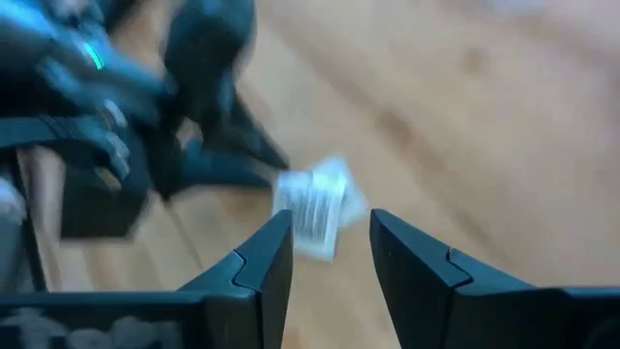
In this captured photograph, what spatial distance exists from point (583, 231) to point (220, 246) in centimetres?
24.4

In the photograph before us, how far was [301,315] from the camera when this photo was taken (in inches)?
8.76

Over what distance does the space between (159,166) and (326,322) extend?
15.4 cm

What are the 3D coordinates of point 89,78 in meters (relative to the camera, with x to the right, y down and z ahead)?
(-0.114, -0.049, 0.163)

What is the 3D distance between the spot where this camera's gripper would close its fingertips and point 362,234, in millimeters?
116

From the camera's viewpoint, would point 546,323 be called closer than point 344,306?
Yes

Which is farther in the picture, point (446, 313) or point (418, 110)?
point (418, 110)

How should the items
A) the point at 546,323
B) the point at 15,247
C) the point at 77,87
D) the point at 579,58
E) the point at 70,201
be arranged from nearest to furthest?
the point at 546,323, the point at 70,201, the point at 77,87, the point at 579,58, the point at 15,247

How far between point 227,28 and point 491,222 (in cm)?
18.0

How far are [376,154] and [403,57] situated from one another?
0.077 m

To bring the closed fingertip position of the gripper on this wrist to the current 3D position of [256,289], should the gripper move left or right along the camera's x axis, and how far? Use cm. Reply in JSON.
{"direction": "left", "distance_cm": 2.0}

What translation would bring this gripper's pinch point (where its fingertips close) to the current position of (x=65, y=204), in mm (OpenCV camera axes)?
(-113, -5, 23)

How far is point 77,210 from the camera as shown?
13.8cm

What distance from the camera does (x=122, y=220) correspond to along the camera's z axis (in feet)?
0.505

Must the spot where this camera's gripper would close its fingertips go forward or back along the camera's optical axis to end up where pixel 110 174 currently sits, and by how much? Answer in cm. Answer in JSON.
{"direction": "forward", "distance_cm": 2.6}

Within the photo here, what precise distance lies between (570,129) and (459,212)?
7.9 centimetres

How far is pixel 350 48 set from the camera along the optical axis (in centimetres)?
25.8

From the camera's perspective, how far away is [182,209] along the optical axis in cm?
29.1

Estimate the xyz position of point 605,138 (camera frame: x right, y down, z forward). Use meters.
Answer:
(0.167, -0.019, 0.176)

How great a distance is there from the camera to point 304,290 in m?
0.226

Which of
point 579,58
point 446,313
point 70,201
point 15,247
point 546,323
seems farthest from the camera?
point 15,247

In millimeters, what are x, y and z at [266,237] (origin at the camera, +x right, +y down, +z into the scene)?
(-11, 17, 82)

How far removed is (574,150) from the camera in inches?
7.09

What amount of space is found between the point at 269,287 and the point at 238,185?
178 millimetres

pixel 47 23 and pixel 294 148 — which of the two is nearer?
pixel 47 23

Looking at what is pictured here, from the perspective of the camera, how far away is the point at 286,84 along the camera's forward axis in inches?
10.87

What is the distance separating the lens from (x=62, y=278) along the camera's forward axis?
0.337 metres
